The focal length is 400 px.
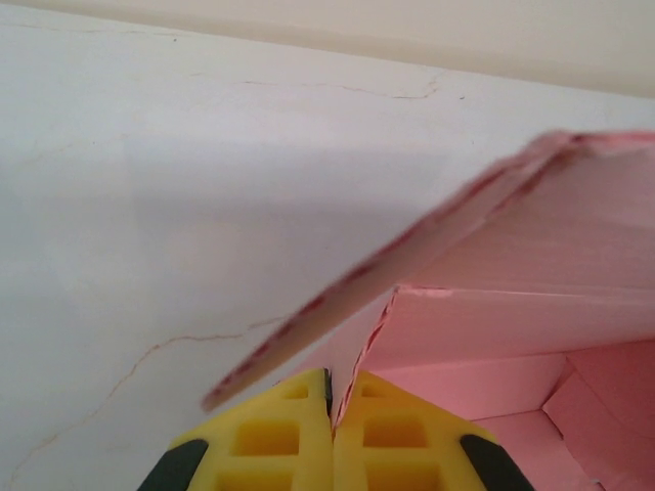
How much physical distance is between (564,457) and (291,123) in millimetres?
268

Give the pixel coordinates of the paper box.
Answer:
(512, 307)

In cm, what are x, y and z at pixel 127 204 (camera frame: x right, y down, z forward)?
(-11.3, -2.3, 22.6)

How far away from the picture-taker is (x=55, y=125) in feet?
0.82

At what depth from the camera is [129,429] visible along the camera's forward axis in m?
0.16

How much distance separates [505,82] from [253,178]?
1.100 feet

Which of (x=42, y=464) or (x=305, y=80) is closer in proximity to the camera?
(x=42, y=464)

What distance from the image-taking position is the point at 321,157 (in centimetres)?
29.2

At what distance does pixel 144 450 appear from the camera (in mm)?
157

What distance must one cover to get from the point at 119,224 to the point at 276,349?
0.360 feet

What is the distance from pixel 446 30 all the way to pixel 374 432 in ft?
1.43

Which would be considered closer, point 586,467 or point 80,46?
point 586,467

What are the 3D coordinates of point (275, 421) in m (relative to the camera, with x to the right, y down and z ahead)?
(-0.009, 0.031, 0.071)

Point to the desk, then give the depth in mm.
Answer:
(155,204), 231 mm

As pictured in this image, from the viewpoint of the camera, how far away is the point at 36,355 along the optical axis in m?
0.17

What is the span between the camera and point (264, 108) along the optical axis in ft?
1.02

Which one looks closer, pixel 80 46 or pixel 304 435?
pixel 304 435

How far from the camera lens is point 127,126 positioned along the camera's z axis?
26.3 cm

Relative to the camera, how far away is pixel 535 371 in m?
0.20
